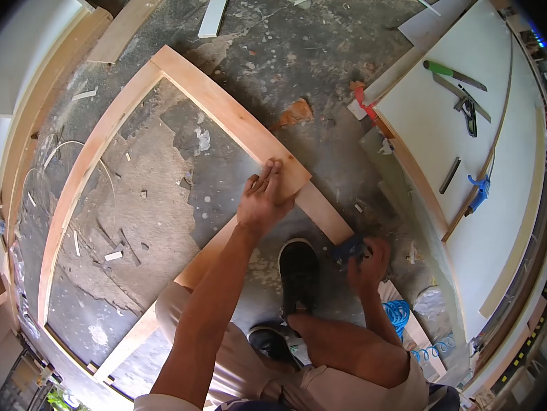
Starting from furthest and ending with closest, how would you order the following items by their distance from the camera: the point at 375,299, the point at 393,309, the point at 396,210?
the point at 393,309
the point at 396,210
the point at 375,299

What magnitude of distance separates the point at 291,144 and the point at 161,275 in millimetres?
497

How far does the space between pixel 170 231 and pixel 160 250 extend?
0.07 m

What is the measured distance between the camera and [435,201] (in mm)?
373

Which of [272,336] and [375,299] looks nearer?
[375,299]

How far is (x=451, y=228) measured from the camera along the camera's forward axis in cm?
36.3

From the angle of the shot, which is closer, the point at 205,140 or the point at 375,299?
the point at 375,299

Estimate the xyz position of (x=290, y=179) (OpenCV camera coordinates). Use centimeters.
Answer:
(3.7, -5.8, 46.7)

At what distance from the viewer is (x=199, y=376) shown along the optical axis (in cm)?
18.4

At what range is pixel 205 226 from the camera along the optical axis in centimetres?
50.2

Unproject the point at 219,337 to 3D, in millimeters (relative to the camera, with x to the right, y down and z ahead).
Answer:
(-79, 194, 262)

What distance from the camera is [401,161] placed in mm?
401

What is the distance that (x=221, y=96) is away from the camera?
421 millimetres

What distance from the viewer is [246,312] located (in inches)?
22.02

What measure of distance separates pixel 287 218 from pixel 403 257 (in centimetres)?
40.5

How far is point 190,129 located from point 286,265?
1.326ft

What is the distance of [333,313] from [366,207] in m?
0.33

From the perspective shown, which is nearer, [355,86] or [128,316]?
[355,86]

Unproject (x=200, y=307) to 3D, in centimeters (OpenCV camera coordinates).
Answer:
(-10.6, 14.6, 26.9)

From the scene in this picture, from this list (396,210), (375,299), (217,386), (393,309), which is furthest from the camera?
(393,309)

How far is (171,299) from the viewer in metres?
0.37

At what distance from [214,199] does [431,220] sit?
0.55 metres

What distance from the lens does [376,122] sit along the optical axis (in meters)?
0.38
